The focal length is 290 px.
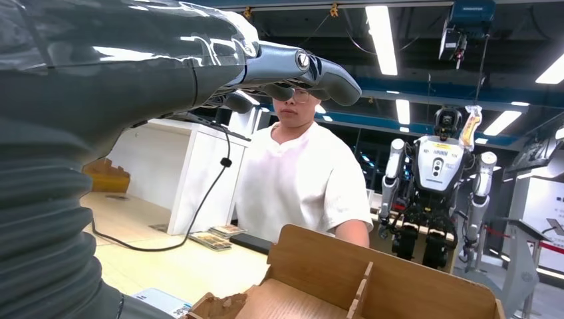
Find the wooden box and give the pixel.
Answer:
(372, 285)

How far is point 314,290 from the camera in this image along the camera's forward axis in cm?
27.5

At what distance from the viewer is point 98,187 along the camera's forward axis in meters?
0.871

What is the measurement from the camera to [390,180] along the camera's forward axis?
2078 mm

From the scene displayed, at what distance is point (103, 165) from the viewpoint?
87.6cm

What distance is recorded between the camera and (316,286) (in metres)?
0.274

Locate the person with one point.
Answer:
(302,179)
